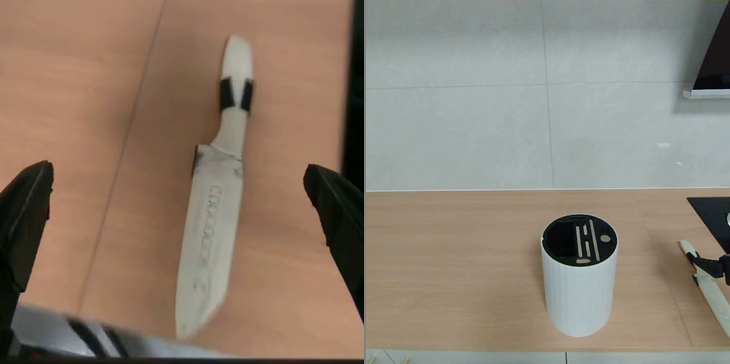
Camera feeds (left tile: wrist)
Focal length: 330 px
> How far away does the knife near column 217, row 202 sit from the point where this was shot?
11 inches.
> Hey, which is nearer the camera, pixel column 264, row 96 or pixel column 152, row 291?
Pixel column 152, row 291.
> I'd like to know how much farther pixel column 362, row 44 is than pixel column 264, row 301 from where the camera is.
3 inches.
